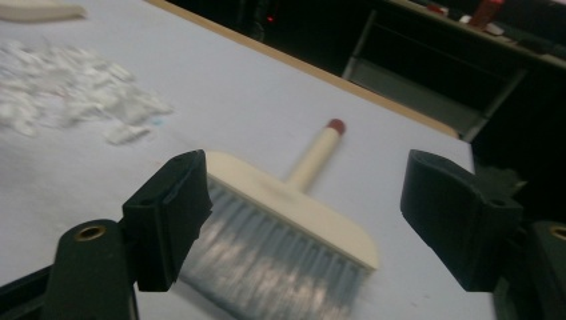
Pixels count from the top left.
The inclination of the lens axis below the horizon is 38 deg.
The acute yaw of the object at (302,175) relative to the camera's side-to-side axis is 64 deg.
